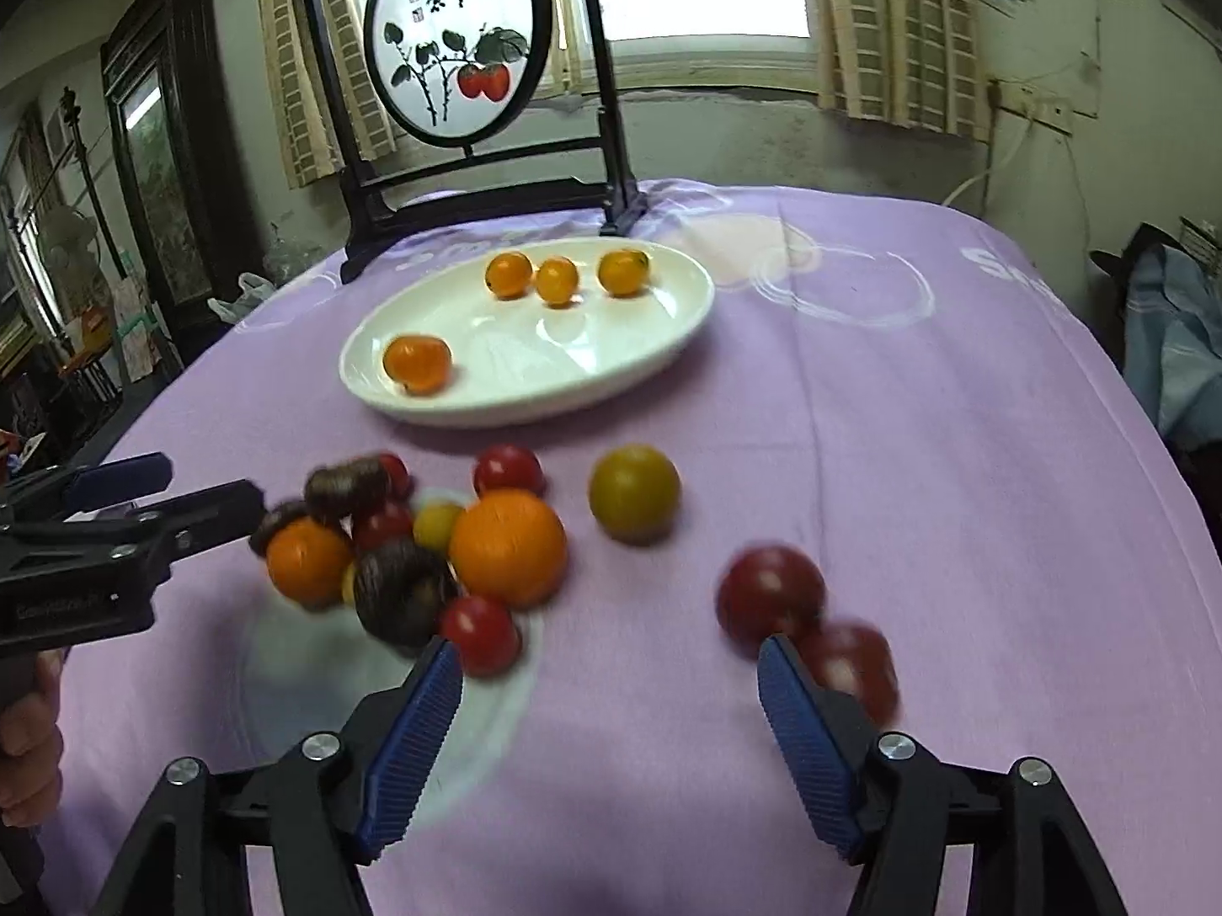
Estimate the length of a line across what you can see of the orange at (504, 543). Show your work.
Actual size ≈ 4.5 cm
Edge pixels: (454, 527), (565, 564)
Size in the image = √((565 - 454)² + (564 - 527)²) = 117 px
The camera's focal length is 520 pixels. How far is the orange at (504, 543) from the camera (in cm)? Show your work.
Depth = focal length · actual size / size in the image = 520 · 4.5 / 117 = 20.0 cm
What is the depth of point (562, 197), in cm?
49.5
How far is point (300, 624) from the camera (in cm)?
21.0
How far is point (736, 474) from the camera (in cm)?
24.0
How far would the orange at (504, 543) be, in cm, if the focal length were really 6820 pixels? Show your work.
Depth = focal length · actual size / size in the image = 6820 · 4.5 / 117 = 262.3 cm
